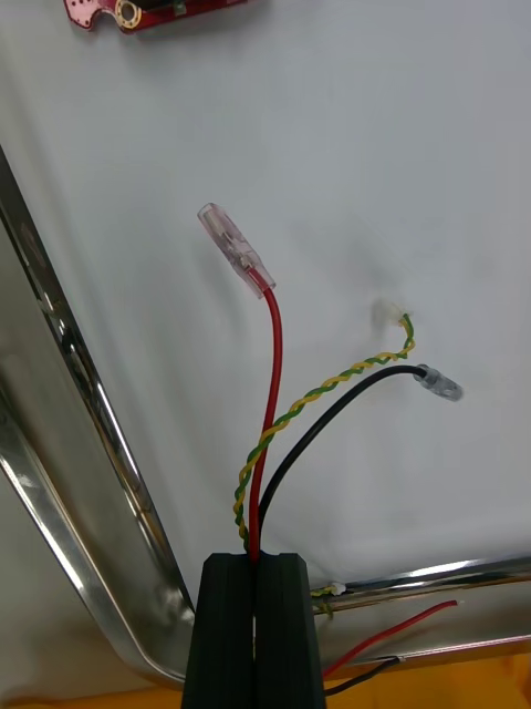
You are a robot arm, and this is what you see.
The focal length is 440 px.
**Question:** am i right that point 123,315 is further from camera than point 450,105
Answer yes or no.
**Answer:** yes

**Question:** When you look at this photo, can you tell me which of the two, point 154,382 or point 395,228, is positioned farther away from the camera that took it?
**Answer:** point 154,382

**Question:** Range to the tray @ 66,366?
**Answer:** 0.137 m

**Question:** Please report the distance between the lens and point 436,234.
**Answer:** 0.127 m

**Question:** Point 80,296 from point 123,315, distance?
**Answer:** 0.014 m

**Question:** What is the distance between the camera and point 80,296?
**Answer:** 0.132 m

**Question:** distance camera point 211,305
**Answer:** 0.134 m

